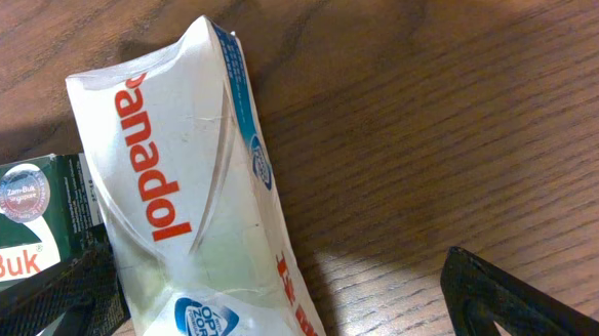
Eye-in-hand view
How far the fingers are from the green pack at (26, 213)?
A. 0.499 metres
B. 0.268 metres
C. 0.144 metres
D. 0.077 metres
D
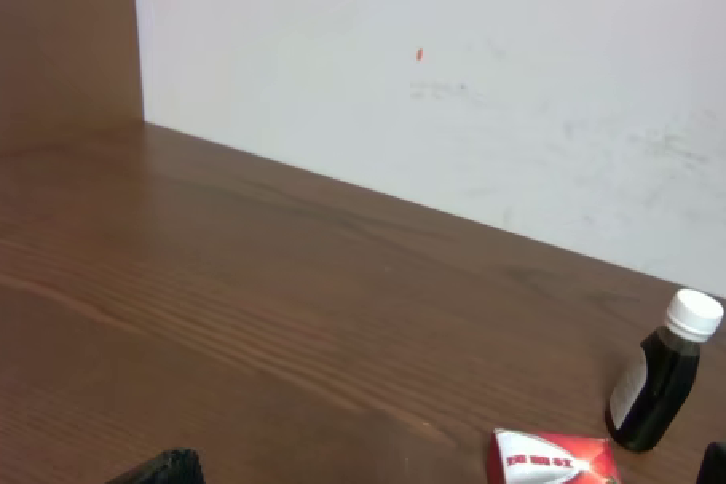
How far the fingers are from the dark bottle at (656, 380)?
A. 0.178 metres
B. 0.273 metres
B
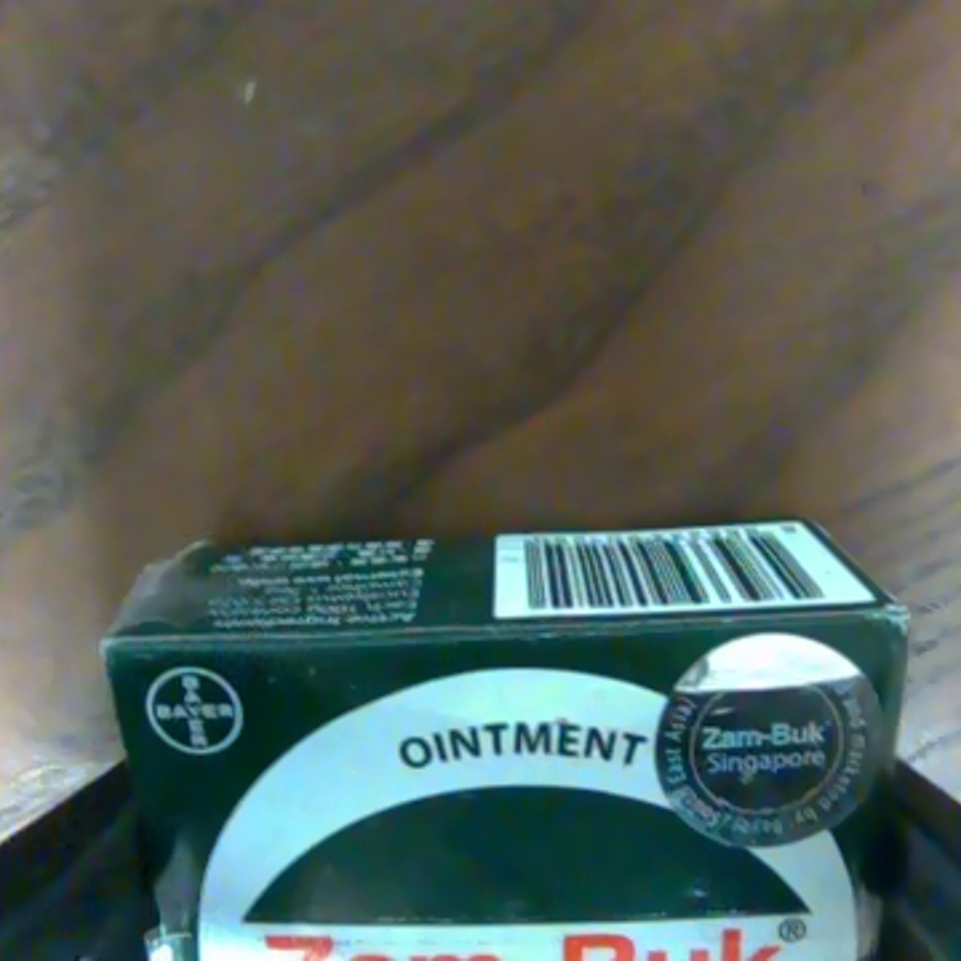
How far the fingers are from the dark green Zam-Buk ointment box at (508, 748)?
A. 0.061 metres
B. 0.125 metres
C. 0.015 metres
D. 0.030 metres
D
